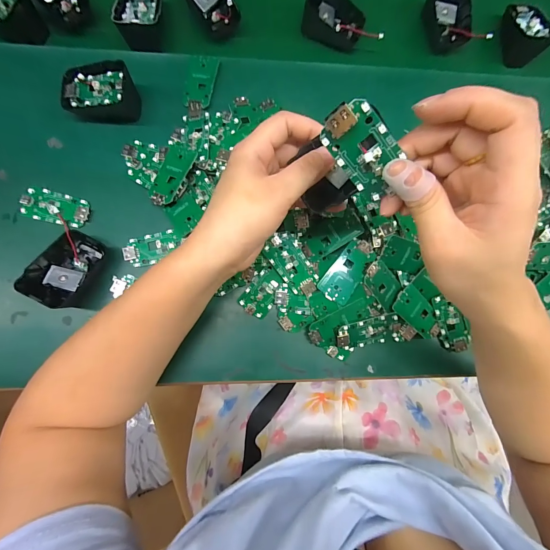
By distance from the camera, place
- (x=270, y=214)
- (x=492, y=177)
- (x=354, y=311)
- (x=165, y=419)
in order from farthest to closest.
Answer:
(x=165, y=419), (x=354, y=311), (x=270, y=214), (x=492, y=177)

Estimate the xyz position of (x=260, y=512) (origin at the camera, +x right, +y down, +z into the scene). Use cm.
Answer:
(-0.8, 14.5, 18.2)

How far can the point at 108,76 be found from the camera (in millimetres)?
296

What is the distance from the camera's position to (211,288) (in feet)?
0.709

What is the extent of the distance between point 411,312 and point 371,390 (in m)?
0.116

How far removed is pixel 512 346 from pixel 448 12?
393 millimetres

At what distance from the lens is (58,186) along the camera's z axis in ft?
1.014

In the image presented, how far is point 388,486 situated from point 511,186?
0.614 ft

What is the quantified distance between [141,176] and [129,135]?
0.051 metres

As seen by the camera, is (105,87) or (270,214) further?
(105,87)

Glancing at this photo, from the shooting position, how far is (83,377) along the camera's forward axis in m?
0.202

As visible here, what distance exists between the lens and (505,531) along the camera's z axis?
15.5cm

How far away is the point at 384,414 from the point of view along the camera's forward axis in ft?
1.071

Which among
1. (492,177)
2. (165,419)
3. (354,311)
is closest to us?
(492,177)

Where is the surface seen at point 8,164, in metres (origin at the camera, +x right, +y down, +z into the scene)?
(-0.266, -0.110, 0.307)

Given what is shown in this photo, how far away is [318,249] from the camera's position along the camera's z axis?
0.298m

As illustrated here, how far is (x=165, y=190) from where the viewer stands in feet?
0.977

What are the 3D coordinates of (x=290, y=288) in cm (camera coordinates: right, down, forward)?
(1.5, 1.4, 29.8)

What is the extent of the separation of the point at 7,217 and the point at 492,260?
1.333 feet

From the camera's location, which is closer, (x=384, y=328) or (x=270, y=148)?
(x=270, y=148)

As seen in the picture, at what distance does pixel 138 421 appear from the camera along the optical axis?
0.790 meters

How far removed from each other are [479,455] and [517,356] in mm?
287

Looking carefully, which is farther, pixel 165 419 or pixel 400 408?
pixel 165 419
